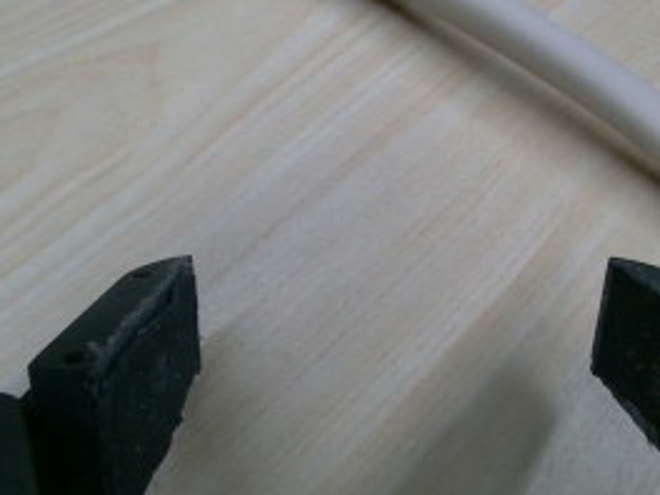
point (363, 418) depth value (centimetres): 10.7
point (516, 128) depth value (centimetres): 14.0
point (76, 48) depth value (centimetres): 14.4
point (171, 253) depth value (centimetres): 12.0
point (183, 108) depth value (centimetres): 13.8
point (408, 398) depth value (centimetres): 10.9
